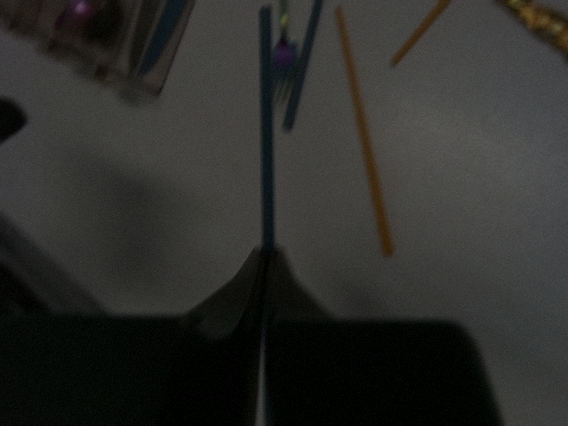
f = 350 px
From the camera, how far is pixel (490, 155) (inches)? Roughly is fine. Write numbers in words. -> Nine inches
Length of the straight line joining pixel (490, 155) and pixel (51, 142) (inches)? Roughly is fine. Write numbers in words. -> Eighteen inches
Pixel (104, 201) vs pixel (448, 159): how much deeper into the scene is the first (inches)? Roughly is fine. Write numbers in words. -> Six inches
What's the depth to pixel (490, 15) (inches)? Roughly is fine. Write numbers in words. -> Nine inches
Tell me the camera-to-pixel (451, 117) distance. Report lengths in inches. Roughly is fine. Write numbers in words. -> Nine inches
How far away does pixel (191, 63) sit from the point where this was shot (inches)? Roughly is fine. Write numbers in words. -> Thirteen inches
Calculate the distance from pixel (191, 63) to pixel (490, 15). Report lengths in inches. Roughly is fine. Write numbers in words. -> Ten inches
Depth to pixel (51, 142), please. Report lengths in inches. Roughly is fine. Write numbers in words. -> Sixteen inches
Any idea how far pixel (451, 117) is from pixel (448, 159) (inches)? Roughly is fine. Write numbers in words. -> One inch
